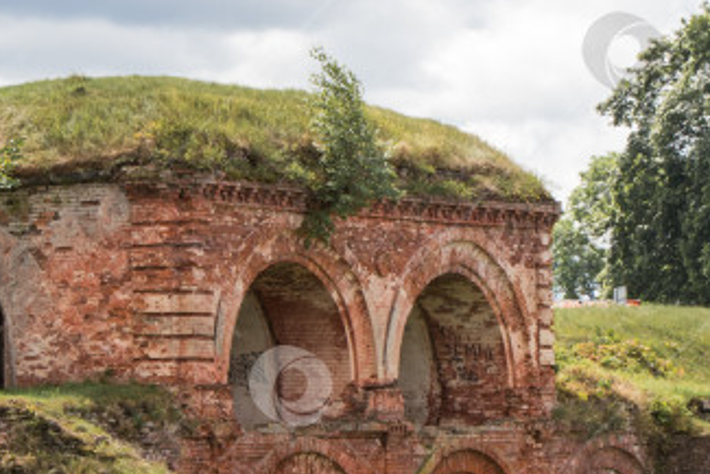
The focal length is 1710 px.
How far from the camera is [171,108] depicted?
21.3 meters

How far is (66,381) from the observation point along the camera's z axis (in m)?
20.2

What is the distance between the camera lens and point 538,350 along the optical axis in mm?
24908

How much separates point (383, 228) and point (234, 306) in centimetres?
298

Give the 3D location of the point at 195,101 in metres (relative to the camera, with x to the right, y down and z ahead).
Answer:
(-2.01, -1.71, 21.66)

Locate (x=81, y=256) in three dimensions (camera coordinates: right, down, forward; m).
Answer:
(-3.23, 0.23, 20.36)

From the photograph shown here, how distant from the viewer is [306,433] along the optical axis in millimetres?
20983

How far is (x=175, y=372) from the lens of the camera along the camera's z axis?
19885mm

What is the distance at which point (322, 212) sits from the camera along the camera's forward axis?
21.6 m

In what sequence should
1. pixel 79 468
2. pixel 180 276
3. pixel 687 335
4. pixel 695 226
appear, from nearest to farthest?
1. pixel 79 468
2. pixel 180 276
3. pixel 687 335
4. pixel 695 226

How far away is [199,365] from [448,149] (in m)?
6.07

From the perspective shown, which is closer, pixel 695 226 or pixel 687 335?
pixel 687 335

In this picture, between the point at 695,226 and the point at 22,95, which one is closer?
the point at 22,95

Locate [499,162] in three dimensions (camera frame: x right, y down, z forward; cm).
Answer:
(212, -109, 2508)

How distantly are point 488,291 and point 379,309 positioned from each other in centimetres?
250

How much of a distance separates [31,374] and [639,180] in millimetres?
26599

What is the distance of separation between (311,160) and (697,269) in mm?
22996

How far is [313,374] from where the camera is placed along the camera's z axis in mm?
22519

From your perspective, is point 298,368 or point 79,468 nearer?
point 79,468

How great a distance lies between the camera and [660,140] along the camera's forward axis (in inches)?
1718

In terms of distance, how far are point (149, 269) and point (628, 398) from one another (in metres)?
9.13

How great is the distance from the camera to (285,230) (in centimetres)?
2126

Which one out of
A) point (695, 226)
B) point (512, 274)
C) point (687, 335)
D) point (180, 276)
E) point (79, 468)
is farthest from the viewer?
point (695, 226)
